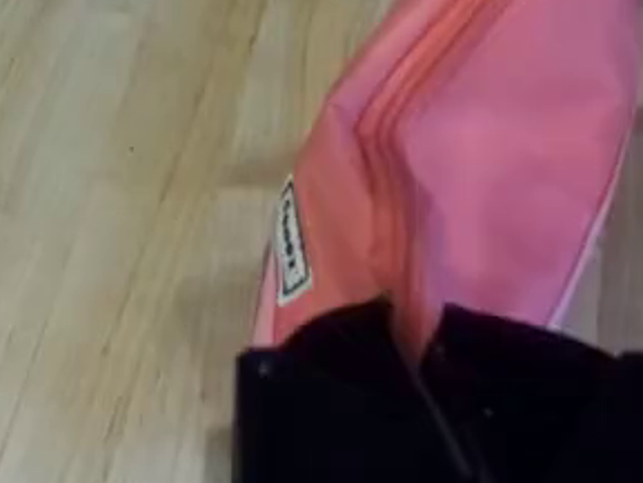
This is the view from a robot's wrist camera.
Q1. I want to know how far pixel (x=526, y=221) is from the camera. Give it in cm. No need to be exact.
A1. 24 cm.

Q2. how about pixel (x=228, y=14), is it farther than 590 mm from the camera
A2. No.

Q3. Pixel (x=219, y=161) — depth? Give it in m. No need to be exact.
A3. 0.30 m.

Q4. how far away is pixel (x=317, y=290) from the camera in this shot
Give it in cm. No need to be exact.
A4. 21 cm.

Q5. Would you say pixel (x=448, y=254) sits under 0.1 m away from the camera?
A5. No.

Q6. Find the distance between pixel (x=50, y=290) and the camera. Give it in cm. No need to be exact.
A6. 27 cm.

